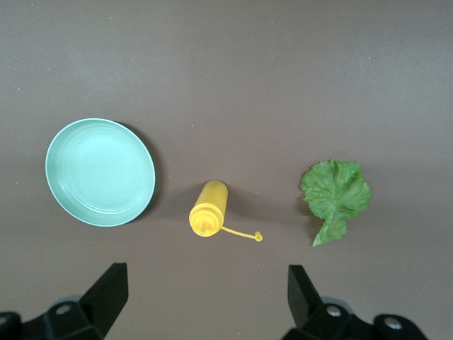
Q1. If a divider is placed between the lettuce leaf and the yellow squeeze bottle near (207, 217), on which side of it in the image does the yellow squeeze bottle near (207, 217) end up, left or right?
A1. Left.

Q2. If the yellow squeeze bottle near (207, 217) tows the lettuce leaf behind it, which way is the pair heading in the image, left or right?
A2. Left.

